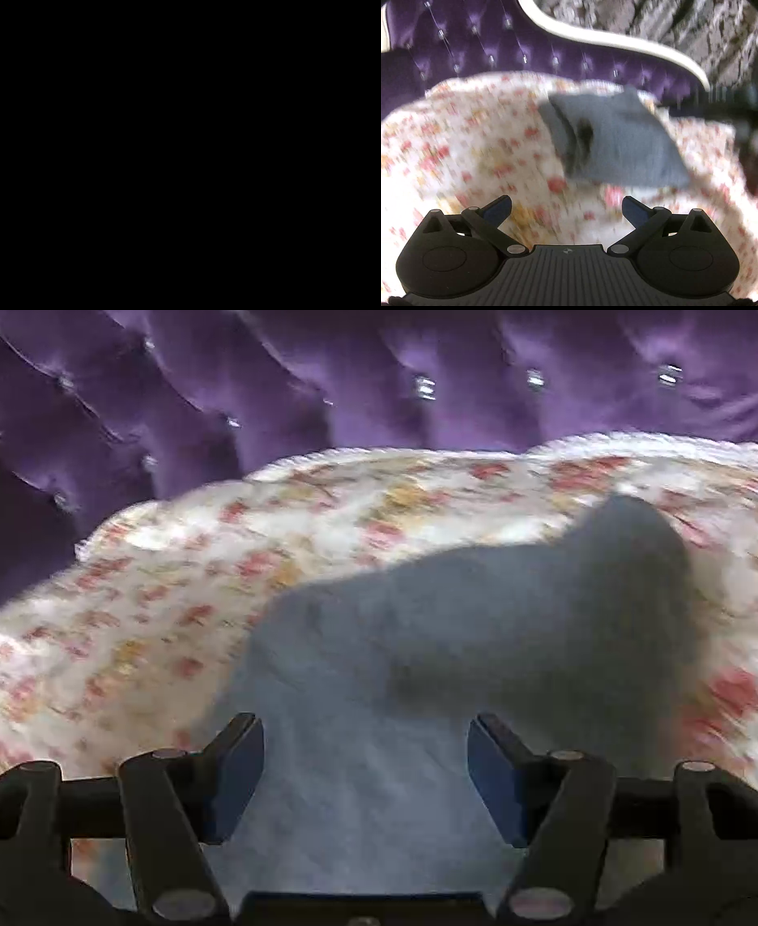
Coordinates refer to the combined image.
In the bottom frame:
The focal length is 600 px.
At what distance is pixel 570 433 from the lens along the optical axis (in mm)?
398

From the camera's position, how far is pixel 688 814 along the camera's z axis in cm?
7.3

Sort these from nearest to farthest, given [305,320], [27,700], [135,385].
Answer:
[27,700] → [305,320] → [135,385]

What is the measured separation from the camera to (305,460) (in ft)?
1.628

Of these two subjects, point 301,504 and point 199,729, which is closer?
point 199,729

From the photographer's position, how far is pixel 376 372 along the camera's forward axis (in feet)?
1.459

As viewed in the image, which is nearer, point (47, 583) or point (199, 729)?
point (199, 729)

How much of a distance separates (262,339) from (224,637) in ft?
0.855

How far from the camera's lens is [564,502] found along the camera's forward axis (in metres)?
0.340

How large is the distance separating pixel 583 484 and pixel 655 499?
51 millimetres

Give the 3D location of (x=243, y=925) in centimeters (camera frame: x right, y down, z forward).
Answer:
(-1.4, 3.2, 5.6)

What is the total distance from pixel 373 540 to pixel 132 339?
1.040 feet

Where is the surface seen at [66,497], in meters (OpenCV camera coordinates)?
(-0.320, -0.121, 0.554)

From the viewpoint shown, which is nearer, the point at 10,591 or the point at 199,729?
the point at 199,729

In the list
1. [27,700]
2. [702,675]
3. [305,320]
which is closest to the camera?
[702,675]

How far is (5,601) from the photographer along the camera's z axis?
20.29 inches

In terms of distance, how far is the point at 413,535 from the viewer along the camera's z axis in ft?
1.188

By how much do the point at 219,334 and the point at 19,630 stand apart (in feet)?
1.005

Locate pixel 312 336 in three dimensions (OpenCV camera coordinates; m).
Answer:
(-0.052, -0.225, 0.445)

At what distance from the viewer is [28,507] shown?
21.11 inches

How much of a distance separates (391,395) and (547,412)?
125mm

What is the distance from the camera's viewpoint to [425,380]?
1.420 feet

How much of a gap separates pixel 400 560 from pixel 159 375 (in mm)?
314
